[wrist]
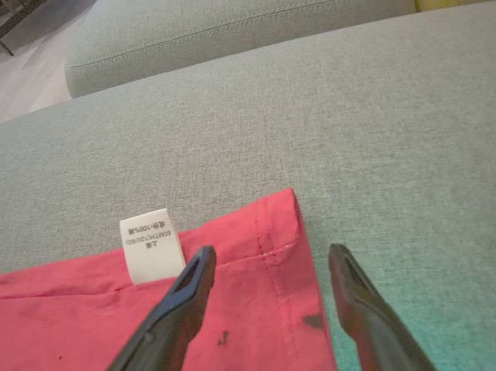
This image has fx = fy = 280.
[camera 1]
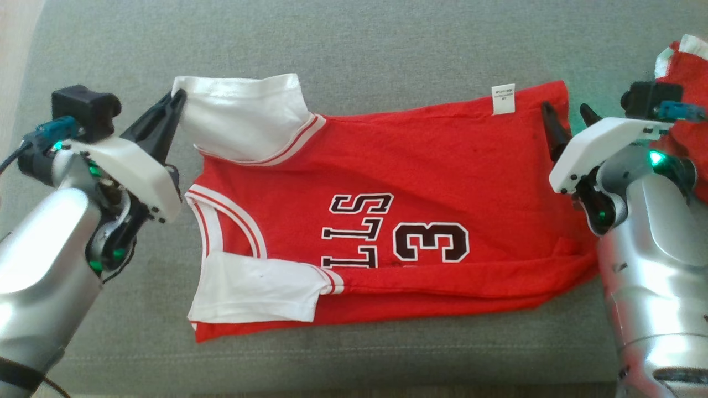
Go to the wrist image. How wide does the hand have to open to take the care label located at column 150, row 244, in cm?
Approximately 2.9 cm.
